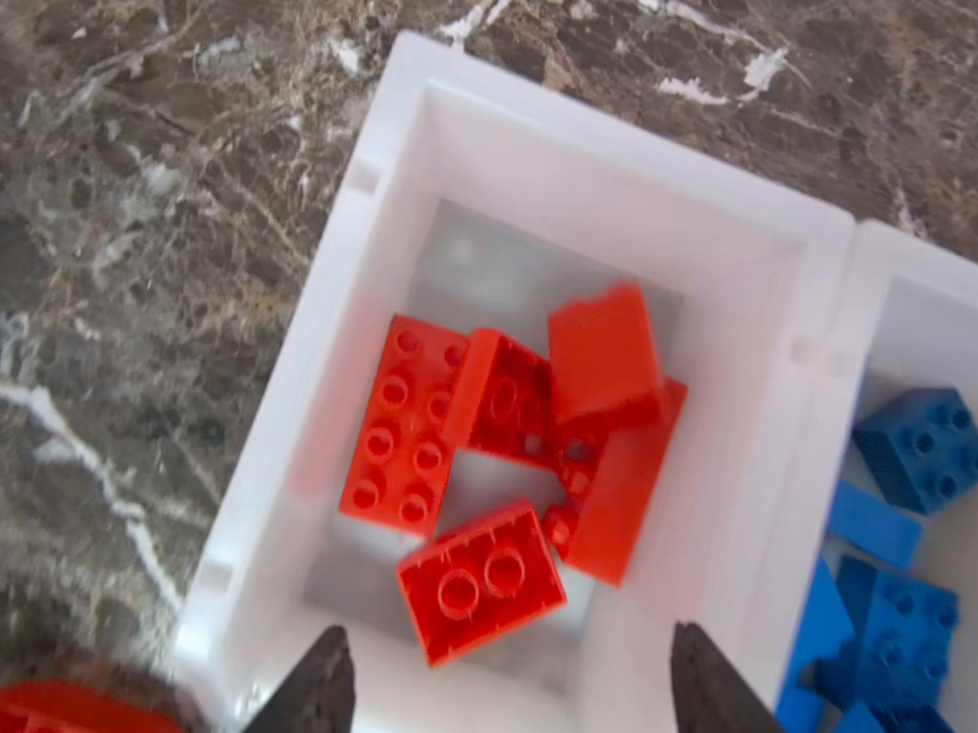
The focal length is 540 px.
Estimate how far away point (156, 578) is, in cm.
18.9
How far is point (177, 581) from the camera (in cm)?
19.0
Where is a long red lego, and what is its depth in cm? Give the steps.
Location: (479, 582)
Edges: (411, 614), (549, 549)
Apparent span = √((549 - 411)² + (614 - 549)²) = 153 px
Real span ≈ 4.8 cm
Depth = focal length · real span / apparent span = 540 · 4.8 / 153 = 16.9 cm
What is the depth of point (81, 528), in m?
0.188
